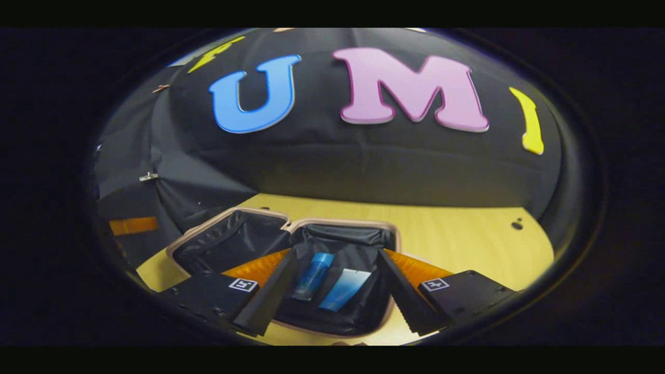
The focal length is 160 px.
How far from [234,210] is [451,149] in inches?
24.40

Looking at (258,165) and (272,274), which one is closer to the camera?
(272,274)

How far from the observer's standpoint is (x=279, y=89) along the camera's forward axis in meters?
0.29

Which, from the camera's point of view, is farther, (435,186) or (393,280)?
(435,186)

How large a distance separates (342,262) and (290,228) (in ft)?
0.47

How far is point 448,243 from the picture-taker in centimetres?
28.5

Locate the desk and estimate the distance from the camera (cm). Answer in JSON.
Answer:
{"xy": [457, 234], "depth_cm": 30.0}

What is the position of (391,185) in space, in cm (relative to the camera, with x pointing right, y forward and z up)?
(16.9, 42.7, 4.5)

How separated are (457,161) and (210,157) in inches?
33.21

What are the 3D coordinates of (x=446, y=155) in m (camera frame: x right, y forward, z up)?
(0.291, 0.305, 0.128)

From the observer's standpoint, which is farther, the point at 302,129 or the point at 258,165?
the point at 258,165

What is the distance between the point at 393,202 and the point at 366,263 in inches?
10.12

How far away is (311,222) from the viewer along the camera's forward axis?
1.185 ft

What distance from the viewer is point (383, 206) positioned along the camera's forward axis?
473 millimetres

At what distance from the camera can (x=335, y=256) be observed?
1.046 ft

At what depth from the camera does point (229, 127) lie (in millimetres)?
385

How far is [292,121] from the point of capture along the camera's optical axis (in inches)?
14.12

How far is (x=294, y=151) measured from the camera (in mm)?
429
